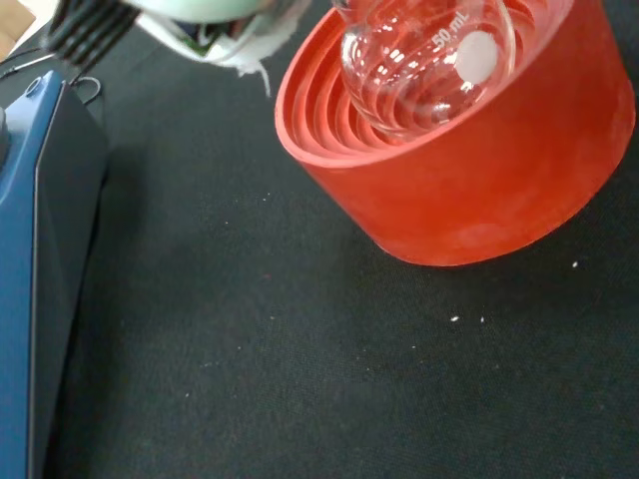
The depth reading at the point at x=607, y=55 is 156 mm.
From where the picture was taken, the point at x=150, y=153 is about 354 mm away.
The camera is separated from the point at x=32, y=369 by 238 mm.
